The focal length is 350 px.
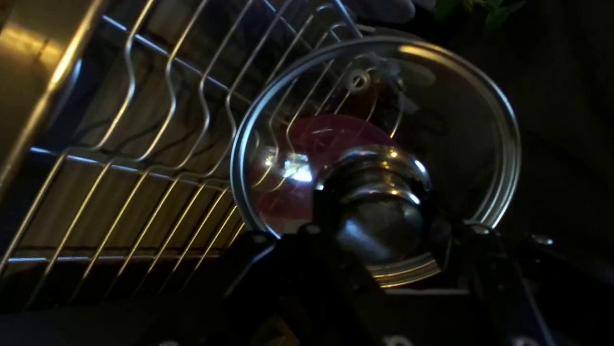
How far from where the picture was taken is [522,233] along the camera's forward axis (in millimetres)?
386

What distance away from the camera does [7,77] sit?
0.154 meters

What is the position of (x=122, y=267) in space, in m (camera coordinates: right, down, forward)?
(-0.170, 0.084, 0.320)

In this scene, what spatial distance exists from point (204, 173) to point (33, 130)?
0.636 ft

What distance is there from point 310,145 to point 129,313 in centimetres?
25.0

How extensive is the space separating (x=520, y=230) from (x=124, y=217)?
0.399 meters

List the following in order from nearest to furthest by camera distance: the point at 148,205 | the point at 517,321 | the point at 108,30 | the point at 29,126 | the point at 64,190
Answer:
the point at 517,321 < the point at 29,126 < the point at 108,30 < the point at 64,190 < the point at 148,205

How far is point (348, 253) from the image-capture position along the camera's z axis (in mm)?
103

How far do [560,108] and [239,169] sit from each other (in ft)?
1.132

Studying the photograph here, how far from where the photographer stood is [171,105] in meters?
0.280

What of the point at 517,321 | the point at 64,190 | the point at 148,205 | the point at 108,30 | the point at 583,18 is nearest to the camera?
the point at 517,321

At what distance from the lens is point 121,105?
0.253 metres

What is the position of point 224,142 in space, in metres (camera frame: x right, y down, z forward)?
(-0.082, -0.031, 0.340)

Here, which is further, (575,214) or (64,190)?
(575,214)

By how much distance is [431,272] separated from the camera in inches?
7.10

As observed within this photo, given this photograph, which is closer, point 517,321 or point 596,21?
point 517,321

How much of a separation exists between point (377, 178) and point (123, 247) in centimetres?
25.9

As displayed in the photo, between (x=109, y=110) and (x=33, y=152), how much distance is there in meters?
0.052

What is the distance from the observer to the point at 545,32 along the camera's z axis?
36.1 cm

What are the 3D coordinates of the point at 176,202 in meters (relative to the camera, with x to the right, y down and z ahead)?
(-0.124, 0.026, 0.328)

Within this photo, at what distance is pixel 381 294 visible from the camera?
0.283 ft

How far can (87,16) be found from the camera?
0.130 metres

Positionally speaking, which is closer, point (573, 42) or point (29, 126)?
point (29, 126)
